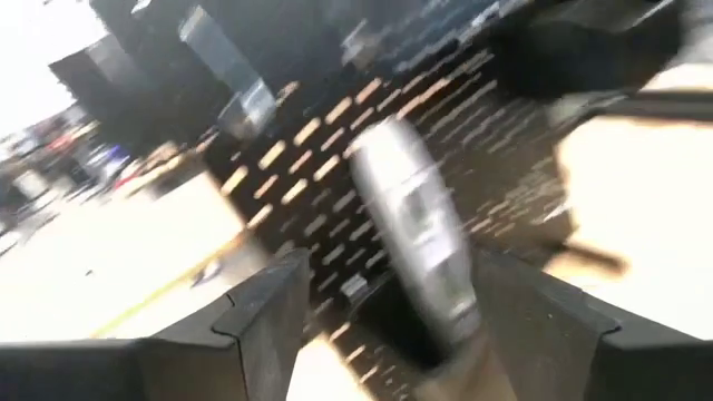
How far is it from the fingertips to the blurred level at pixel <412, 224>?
132 millimetres.
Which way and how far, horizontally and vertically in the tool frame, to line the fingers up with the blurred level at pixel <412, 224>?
25 millimetres right, 39 millimetres down.
